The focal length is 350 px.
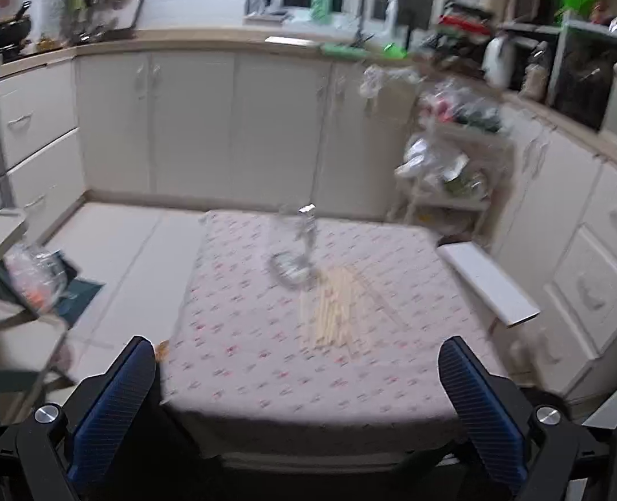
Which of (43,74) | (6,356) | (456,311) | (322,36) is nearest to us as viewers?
(6,356)

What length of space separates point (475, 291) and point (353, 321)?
58.9cm

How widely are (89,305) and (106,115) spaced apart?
2.796ft

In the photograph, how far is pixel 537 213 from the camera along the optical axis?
1063 mm

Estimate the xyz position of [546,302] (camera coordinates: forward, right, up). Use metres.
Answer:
(0.958, 0.781, -0.173)

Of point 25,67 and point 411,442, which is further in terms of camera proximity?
point 25,67

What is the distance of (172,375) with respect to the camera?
428 millimetres

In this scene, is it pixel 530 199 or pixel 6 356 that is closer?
pixel 6 356

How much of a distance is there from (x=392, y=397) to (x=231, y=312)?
0.918ft

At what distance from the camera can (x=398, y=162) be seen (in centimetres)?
143.9

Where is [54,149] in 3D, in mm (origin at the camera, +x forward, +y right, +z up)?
(1158, -1061, 418)

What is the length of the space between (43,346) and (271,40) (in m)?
1.279

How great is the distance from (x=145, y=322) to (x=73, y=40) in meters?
1.595

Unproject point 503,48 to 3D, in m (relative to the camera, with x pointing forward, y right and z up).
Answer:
(1.234, 0.898, 0.904)

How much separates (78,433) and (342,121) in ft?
4.691

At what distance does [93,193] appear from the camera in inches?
60.06

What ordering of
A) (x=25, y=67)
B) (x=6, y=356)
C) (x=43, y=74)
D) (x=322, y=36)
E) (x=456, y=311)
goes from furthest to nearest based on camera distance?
(x=322, y=36)
(x=43, y=74)
(x=25, y=67)
(x=456, y=311)
(x=6, y=356)

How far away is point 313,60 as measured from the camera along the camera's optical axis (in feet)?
4.011

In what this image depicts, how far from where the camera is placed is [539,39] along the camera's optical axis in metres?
1.131

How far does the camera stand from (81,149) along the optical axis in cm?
138.1

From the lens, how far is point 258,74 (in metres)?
1.255

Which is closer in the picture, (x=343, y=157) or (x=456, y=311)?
(x=456, y=311)

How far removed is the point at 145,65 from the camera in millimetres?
1196
